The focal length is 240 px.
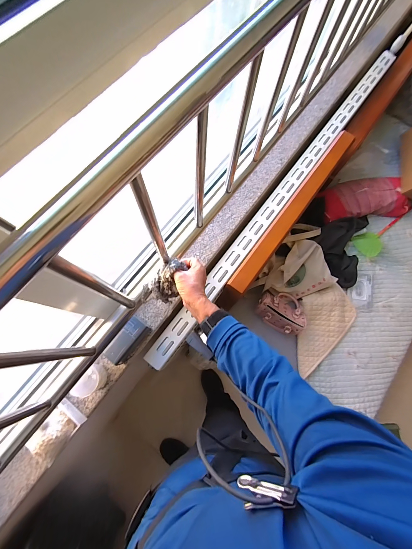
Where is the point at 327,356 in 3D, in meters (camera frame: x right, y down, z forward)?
(0.513, 0.345, 1.013)

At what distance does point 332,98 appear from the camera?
956 millimetres

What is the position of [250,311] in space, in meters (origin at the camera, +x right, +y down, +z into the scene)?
(0.188, 0.157, 1.023)

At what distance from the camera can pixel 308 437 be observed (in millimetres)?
249

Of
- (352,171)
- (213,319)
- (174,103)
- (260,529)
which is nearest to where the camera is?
(260,529)

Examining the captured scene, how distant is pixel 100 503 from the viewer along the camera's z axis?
1048 millimetres

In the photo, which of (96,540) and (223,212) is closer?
(223,212)

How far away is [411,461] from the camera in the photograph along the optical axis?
19.2 cm

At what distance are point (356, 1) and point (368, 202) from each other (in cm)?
74.6

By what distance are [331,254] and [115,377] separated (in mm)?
958

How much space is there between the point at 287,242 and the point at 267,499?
2.927 feet

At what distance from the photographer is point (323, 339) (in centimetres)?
101.1

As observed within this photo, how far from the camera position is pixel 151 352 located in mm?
695

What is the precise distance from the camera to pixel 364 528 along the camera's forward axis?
6.24 inches

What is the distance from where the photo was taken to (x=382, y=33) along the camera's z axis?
106.9 cm

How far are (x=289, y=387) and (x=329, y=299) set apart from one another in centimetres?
82.5

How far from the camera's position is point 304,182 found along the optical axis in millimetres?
847

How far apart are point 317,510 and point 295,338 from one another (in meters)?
0.89

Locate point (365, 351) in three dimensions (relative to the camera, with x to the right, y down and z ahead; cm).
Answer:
(68.9, 33.5, 103.6)

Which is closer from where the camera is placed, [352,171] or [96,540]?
[96,540]

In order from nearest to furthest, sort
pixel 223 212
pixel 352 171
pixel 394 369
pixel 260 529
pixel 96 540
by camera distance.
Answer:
pixel 260 529, pixel 223 212, pixel 96 540, pixel 394 369, pixel 352 171

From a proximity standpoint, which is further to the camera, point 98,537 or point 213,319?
point 98,537

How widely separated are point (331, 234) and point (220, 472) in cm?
98.8
